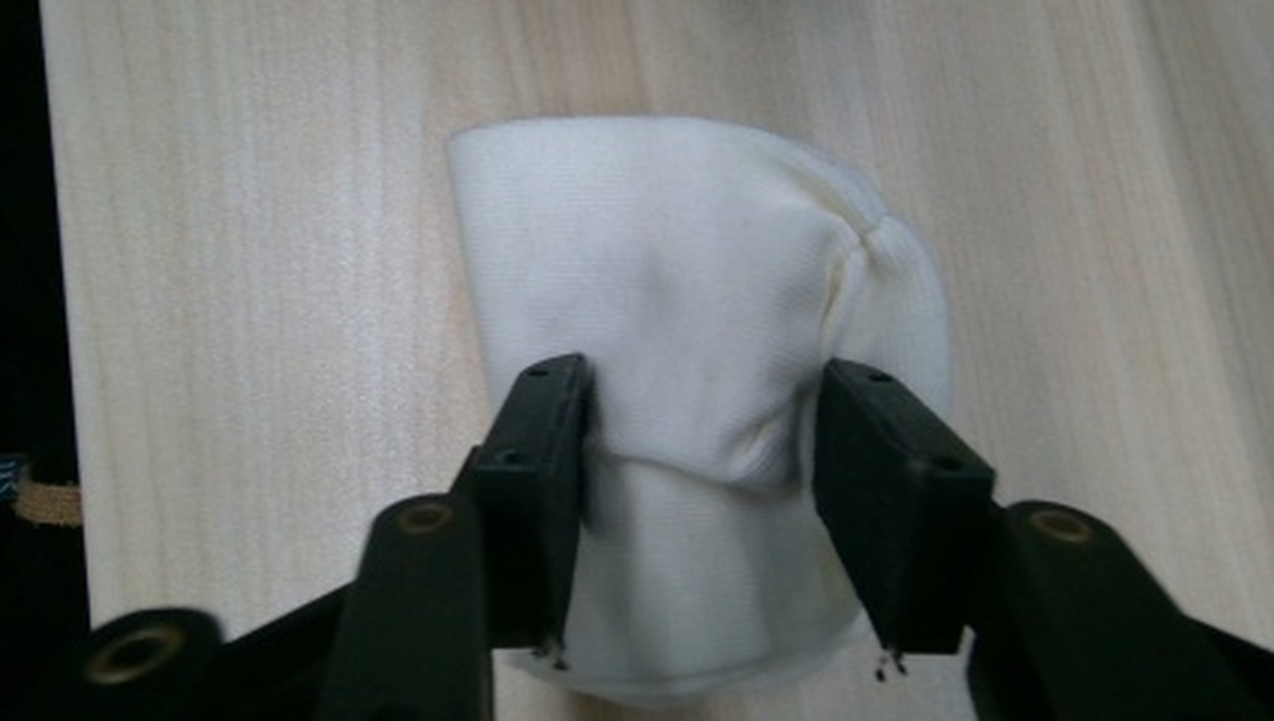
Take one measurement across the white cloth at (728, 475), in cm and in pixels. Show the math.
Real size: about 7.6 cm
Opposite edges: (681, 118), (756, 681)
Size in pixels = sqrt((756 - 681)^2 + (681 - 118)^2) = 568 px
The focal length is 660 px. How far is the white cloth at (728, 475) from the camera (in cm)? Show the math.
Depth = focal length * real size / size in pixels = 660 * 7.6 / 568 = 8.8 cm
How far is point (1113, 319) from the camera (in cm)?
12.1
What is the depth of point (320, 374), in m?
0.11
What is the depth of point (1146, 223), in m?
0.12
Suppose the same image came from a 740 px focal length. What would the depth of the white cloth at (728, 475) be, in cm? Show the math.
Depth = focal length * real size / size in pixels = 740 * 7.6 / 568 = 9.9 cm
